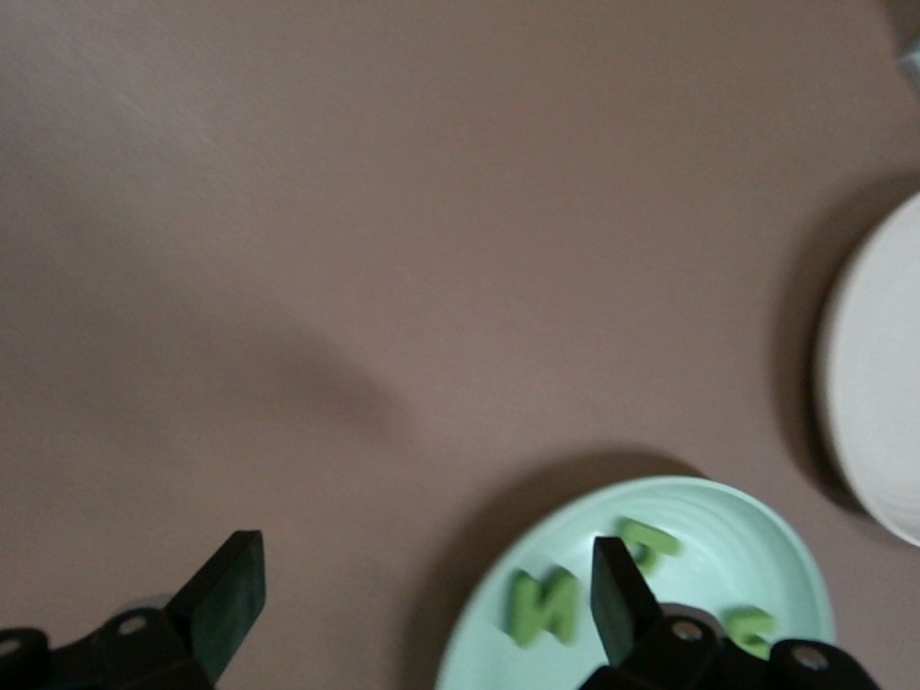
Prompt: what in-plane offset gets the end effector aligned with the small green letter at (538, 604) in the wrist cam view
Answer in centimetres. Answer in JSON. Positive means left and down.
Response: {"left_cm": -4.4, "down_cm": 6.3}

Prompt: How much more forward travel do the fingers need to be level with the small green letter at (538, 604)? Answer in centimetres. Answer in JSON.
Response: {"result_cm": 8.7}

